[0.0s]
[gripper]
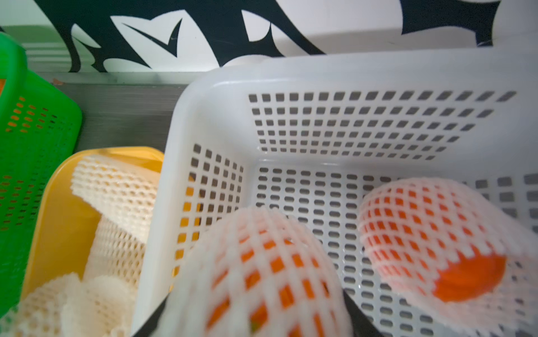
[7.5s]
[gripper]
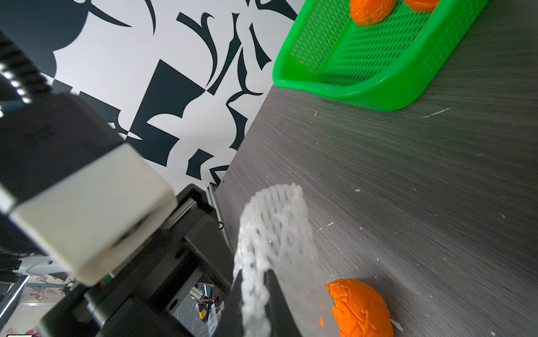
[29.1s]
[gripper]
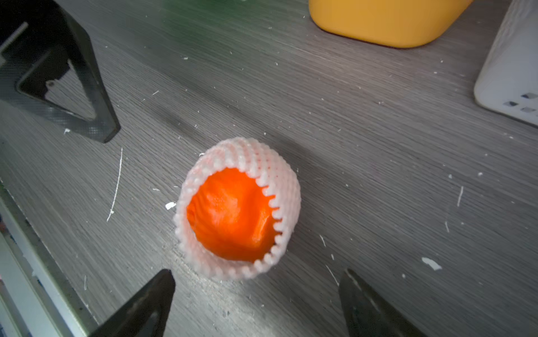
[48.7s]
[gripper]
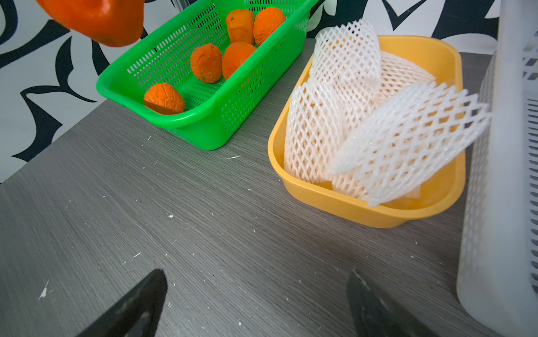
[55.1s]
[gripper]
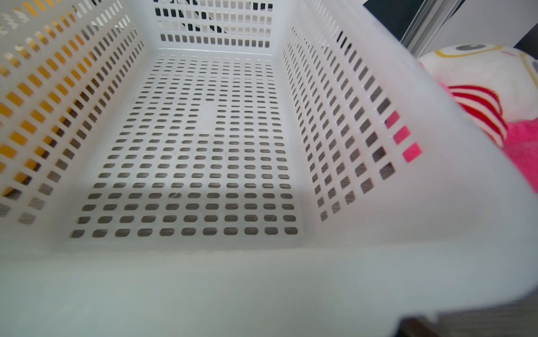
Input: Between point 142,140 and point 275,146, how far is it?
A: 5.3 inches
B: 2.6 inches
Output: A
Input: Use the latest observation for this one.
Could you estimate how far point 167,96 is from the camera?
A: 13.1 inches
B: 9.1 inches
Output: B
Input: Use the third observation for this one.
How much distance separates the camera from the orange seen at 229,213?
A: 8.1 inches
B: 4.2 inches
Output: B
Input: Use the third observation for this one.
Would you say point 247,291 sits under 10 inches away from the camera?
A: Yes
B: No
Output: A
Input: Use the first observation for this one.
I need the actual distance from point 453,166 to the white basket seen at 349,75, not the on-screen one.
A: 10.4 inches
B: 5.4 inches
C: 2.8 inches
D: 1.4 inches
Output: B
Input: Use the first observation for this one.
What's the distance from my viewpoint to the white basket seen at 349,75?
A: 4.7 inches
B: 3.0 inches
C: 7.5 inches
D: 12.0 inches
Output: A
